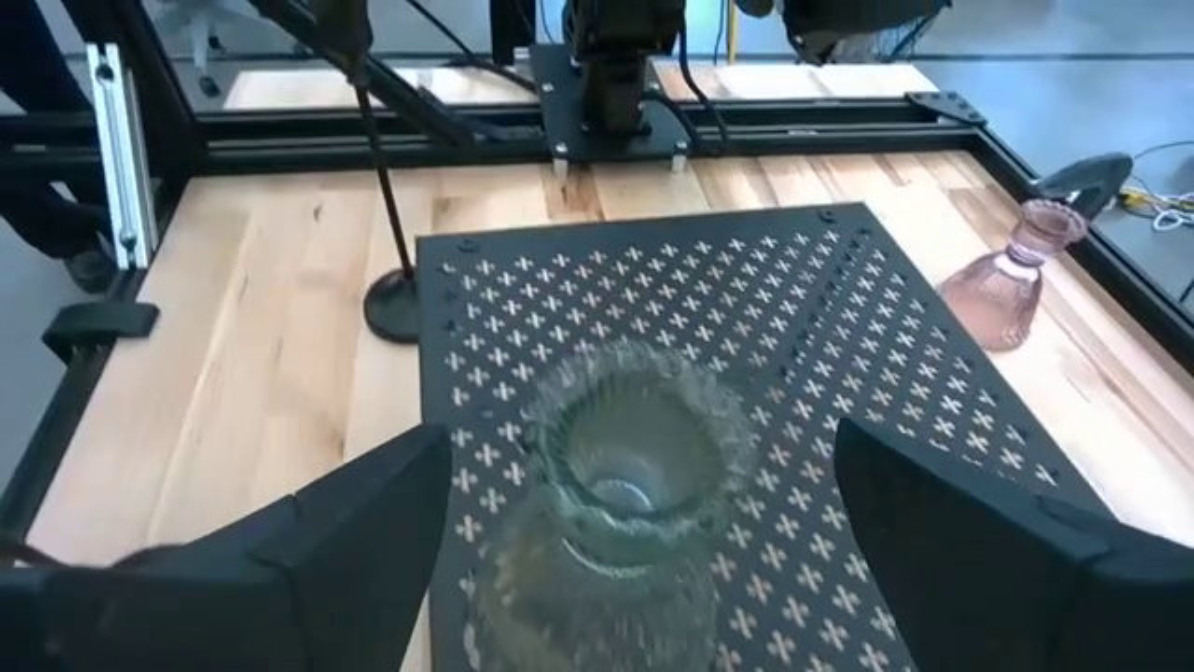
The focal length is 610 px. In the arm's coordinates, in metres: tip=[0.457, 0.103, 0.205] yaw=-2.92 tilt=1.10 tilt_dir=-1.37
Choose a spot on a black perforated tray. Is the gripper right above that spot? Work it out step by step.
Black perforated tray: pixel (819, 336)
Where the gripper would land: (650, 445)
Gap right in the image ≈ 0.083 m
Gap up in the image ≈ 0.103 m
Image right, in the arm's axes = (cos(yaw), sin(yaw)) = (cos(-2.92), sin(-2.92)) = (-0.976, -0.220)
Image up, in the arm's axes = (-sin(yaw), cos(yaw)) = (0.220, -0.976)
Move = gap right × image right + gap up × image up = 0.083 × (-0.976, -0.220) + 0.103 × (0.220, -0.976) = (-0.058, -0.119) m
Goal = tip + move = (0.457, 0.103) + (-0.058, -0.119) = (0.399, -0.016) m
Length of the move = √((-0.058)² + (-0.119)²) = 0.132 m
Lined up (within 0.02 m)? 0.132 ≥ 0.02, so no
